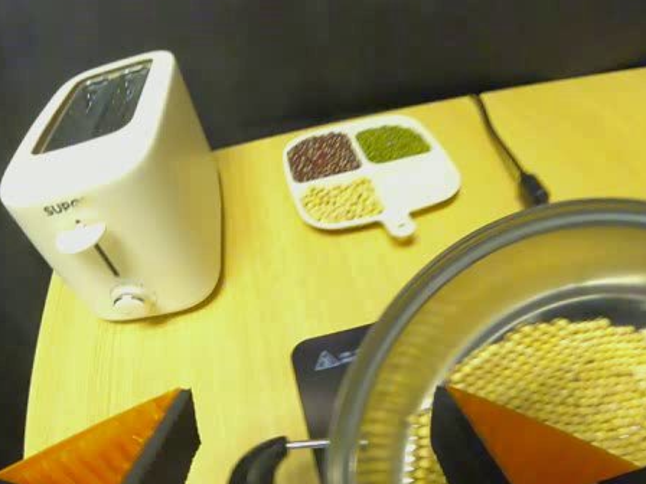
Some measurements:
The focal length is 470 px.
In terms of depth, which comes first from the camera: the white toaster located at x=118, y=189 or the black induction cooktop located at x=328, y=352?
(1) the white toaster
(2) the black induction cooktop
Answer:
1
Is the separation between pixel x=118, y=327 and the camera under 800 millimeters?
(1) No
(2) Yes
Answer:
2
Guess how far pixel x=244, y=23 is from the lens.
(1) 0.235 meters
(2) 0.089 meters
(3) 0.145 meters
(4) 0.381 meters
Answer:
4
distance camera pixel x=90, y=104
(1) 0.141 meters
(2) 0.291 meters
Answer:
2
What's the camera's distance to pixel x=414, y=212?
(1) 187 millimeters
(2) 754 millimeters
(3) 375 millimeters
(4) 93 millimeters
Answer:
3
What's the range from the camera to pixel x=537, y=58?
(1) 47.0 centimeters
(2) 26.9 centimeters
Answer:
1
